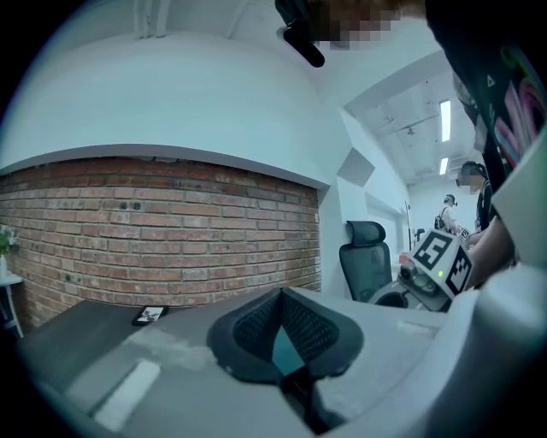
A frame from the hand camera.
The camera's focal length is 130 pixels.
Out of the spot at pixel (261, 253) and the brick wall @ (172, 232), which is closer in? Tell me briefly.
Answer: The brick wall @ (172, 232) is nearer.
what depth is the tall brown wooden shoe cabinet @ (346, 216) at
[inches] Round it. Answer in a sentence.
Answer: The camera can't see the tall brown wooden shoe cabinet from here.
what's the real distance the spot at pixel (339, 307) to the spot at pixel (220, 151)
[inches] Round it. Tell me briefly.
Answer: It comes to 24 in.
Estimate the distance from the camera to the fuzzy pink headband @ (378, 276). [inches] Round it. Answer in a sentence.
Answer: This image doesn't seem to have a fuzzy pink headband in it.
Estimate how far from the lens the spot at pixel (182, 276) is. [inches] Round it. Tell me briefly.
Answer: The camera is 18 in from the spot at pixel (182, 276).
